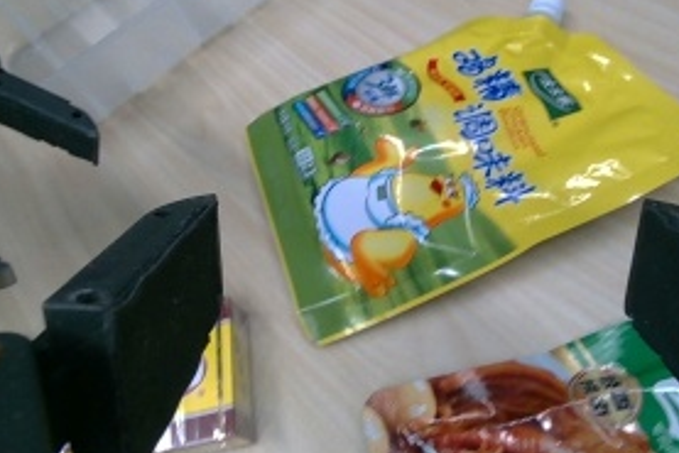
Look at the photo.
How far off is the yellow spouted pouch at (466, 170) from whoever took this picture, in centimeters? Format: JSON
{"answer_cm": 25.6}
